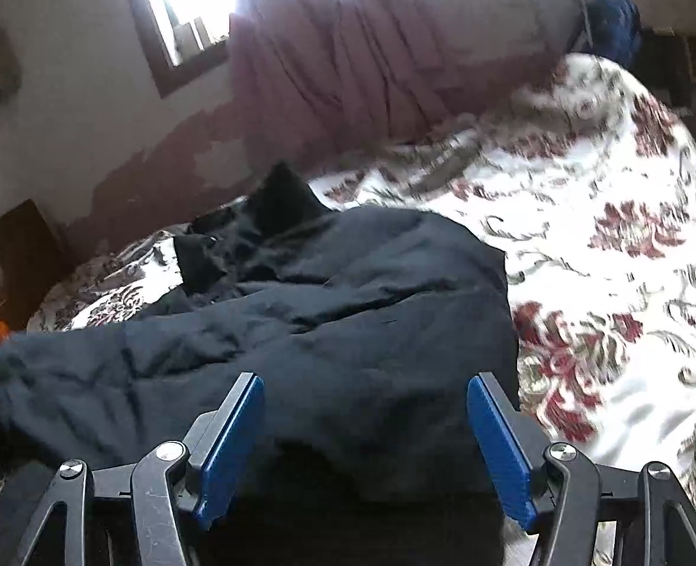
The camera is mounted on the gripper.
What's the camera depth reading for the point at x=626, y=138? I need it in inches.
20.1
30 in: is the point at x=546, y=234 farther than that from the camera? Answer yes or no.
No
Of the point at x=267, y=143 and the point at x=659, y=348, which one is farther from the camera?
point at x=267, y=143
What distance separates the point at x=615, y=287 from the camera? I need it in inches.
11.6
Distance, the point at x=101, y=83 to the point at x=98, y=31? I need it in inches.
8.6
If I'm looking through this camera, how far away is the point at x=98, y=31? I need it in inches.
33.7
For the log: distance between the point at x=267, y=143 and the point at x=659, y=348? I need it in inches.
42.7
